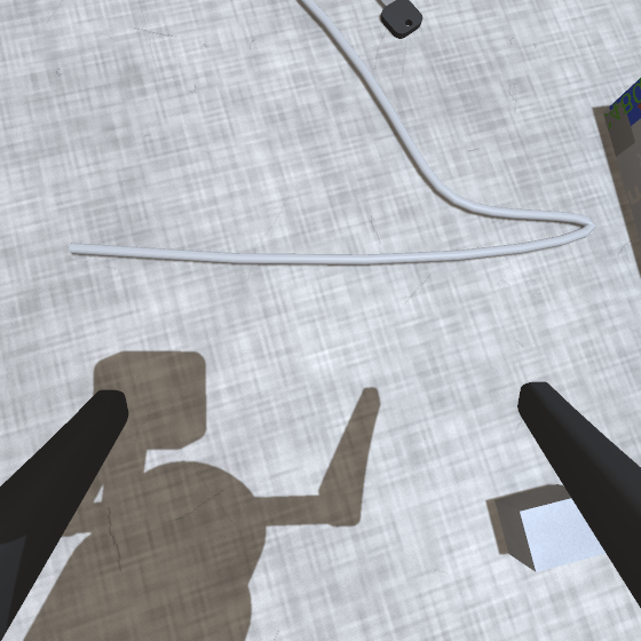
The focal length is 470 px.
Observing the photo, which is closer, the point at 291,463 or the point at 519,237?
the point at 291,463

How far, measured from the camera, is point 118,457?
203mm

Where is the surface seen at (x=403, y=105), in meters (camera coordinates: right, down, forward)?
(0.043, -0.110, 0.242)

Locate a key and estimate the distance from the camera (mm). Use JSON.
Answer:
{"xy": [400, 17], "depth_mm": 247}

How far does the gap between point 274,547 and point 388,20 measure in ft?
0.86

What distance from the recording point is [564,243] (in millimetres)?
231

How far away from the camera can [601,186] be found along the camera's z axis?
0.795 feet

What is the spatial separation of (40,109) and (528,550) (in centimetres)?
29.4

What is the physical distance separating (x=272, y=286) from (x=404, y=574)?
0.14 m

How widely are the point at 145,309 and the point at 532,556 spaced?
0.19m

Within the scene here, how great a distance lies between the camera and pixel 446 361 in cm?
22.1

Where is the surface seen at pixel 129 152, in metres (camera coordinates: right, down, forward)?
(-0.092, -0.081, 0.227)

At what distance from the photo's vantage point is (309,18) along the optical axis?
0.812 ft

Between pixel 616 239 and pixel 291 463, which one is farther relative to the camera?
pixel 616 239

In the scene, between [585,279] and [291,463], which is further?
[585,279]

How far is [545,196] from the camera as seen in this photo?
239 mm

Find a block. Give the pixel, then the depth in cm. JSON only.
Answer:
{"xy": [546, 529], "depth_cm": 18.8}

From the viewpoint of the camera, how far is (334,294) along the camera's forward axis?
222 mm

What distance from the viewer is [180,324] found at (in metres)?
0.21
